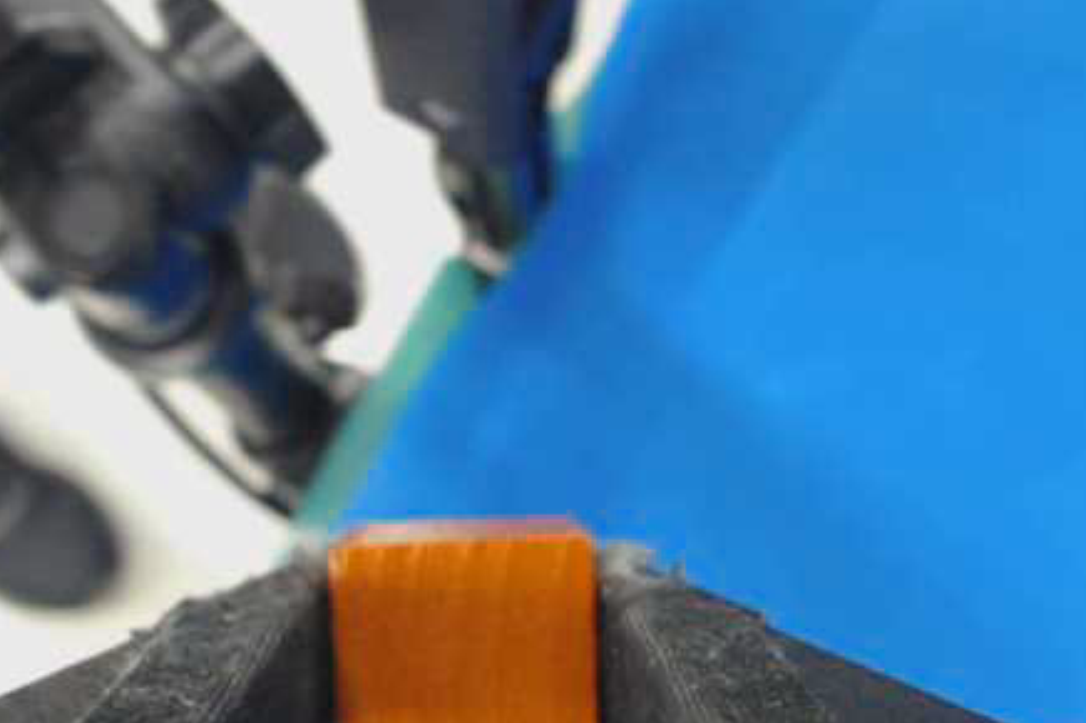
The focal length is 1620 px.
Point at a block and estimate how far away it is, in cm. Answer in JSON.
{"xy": [463, 659], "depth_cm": 15.4}
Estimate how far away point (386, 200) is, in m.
1.228
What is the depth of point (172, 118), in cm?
28.8
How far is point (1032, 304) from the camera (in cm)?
42.3
